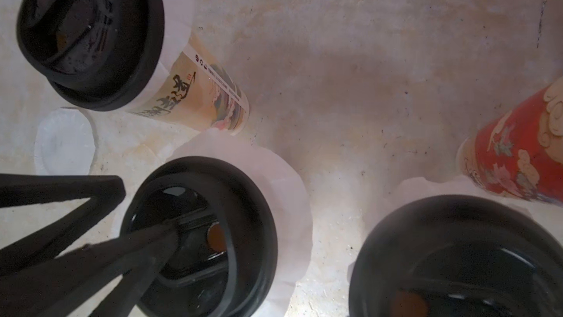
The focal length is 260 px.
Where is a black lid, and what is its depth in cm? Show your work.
Pixel: (90, 24)
Edge pixels: (17, 36), (162, 36)
Apparent size = 162 - 17 = 145 px
Actual size ≈ 8.2 cm
Distance = focal length · actual size / apparent size = 260 · 8.2 / 145 = 14.7 cm
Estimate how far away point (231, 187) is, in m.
0.13
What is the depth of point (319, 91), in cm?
29.8
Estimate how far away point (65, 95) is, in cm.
16.1
